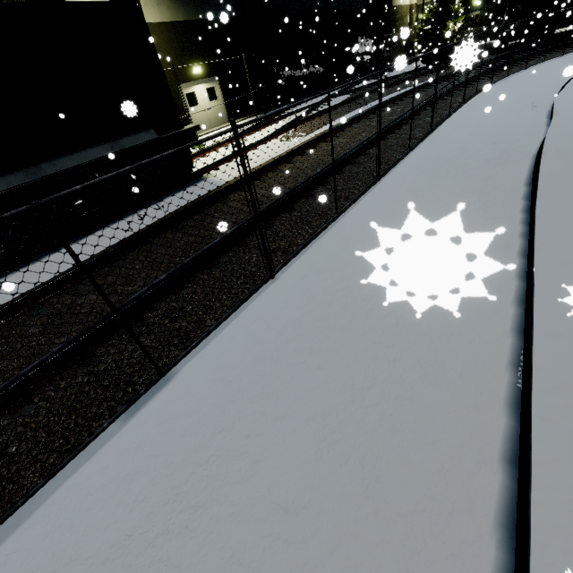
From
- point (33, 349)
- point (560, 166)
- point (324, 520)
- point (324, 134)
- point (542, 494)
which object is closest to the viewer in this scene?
point (542, 494)

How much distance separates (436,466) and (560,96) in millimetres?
12754

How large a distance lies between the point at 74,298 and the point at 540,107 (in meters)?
14.6

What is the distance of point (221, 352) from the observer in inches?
136

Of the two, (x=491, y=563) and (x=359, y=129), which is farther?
(x=359, y=129)

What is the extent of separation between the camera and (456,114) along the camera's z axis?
10.5 metres

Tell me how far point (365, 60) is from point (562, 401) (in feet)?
122

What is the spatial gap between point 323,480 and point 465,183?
665 centimetres

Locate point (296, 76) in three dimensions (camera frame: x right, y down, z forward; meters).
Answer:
(0.80, -16.39, 22.36)

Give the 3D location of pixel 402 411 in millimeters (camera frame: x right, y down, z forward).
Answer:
(1169, 1259, 2889)

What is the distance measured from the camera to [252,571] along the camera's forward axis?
2.15 metres

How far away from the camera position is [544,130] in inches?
325

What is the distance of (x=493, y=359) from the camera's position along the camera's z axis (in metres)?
3.15

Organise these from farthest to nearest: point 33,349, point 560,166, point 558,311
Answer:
point 560,166
point 33,349
point 558,311

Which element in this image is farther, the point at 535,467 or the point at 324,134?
the point at 324,134

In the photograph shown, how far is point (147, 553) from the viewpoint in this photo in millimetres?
2268

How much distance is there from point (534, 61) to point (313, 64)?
14.9 m

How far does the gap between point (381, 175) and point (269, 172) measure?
3216mm

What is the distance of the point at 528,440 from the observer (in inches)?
84.7

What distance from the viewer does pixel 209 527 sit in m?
2.30

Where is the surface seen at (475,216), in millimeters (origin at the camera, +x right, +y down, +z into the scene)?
(3622, -1344, 5480)

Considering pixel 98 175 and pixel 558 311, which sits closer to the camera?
pixel 558 311

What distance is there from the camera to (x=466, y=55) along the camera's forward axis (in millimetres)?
1310
